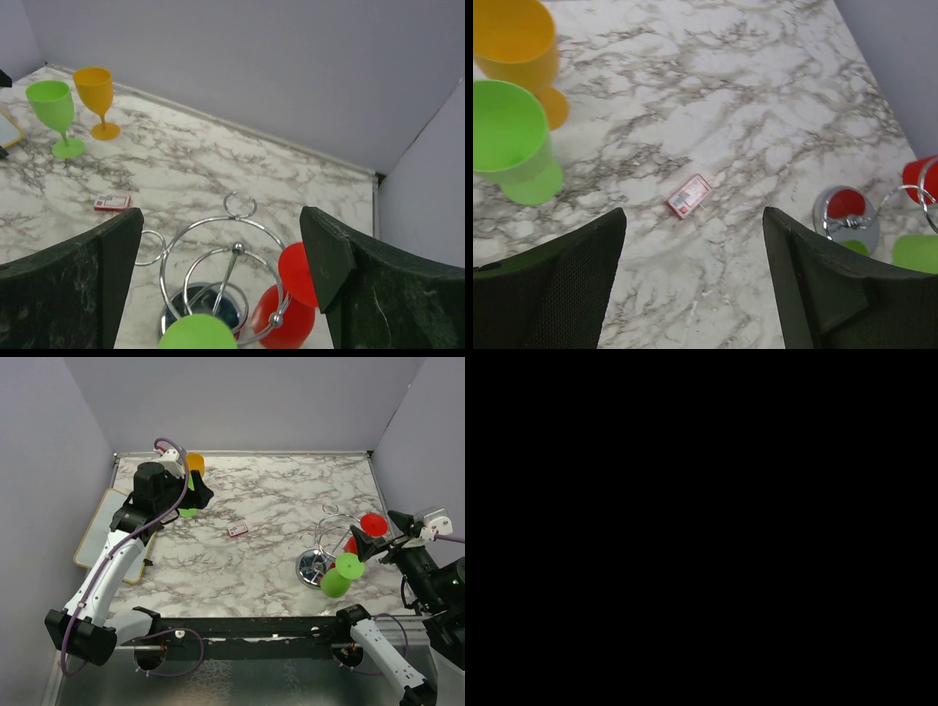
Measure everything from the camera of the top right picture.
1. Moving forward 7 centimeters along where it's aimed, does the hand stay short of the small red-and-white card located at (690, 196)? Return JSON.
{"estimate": true}
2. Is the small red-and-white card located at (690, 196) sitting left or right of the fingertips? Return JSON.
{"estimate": "left"}
